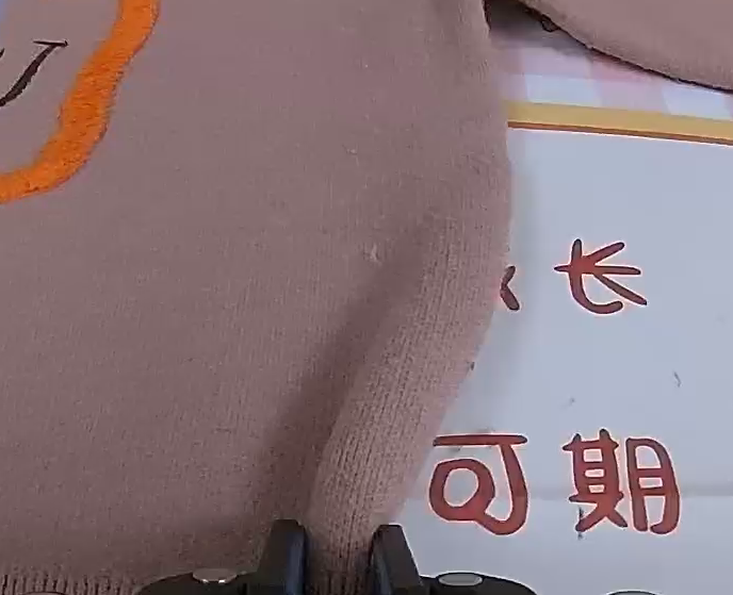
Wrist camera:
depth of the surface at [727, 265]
0.226 m
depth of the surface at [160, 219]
0.219 m
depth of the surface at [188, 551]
0.146 m
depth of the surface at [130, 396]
0.184 m
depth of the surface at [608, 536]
0.173 m
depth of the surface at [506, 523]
0.175 m
